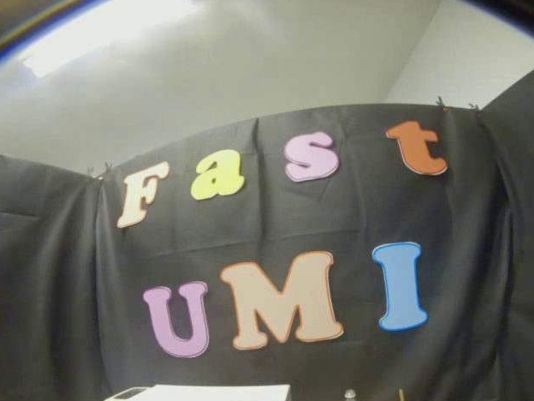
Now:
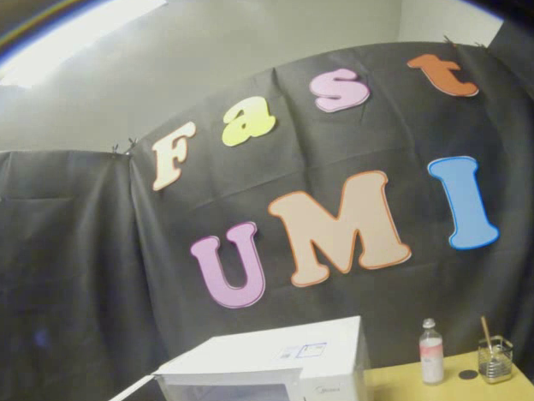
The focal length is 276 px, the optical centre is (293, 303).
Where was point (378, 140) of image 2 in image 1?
[333, 218]
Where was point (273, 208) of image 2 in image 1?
[224, 274]
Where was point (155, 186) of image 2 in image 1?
[119, 223]
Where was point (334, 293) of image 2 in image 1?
[269, 357]
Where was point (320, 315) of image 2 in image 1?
[255, 376]
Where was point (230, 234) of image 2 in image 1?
[182, 289]
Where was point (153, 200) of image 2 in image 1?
[115, 236]
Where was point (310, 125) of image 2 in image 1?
[274, 192]
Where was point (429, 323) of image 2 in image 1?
[350, 393]
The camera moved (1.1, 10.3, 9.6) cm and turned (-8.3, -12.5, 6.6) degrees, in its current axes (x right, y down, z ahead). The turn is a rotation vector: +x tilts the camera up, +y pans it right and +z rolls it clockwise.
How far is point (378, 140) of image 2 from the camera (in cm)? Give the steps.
Match in image 1: (333, 218)
Lens distortion: too large to triangulate
Depth ≈ 65.6 cm
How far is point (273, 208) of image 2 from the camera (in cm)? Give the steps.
Match in image 1: (224, 274)
Lens distortion: too large to triangulate
Depth ≈ 82.4 cm
